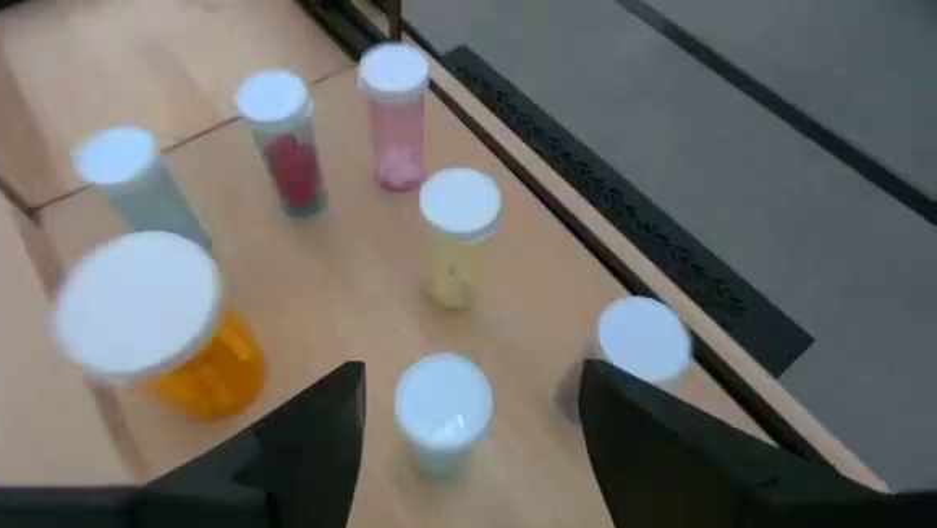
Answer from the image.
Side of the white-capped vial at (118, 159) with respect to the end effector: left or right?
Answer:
left
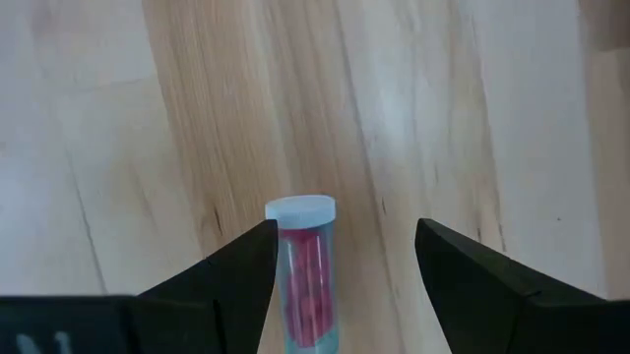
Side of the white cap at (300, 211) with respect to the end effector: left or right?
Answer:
left
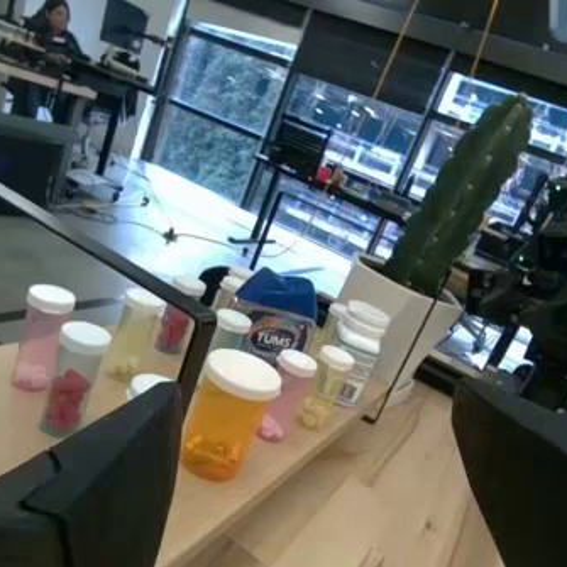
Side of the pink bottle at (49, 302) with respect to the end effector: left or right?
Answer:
left
